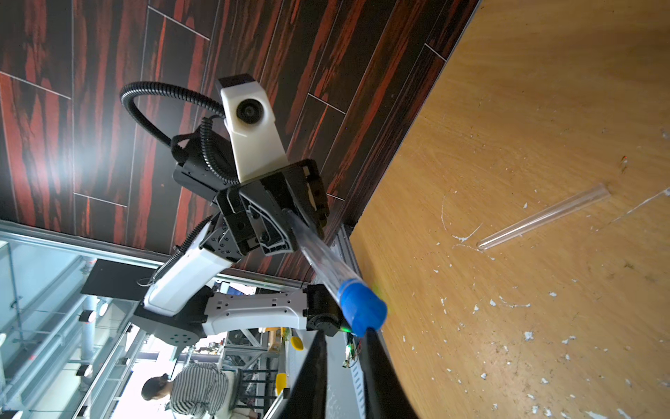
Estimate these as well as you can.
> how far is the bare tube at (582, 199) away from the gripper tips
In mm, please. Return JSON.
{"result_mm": 327}
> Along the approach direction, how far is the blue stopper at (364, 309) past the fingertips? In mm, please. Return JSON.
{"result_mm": 15}
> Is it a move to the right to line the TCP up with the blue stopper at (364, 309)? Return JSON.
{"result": true}
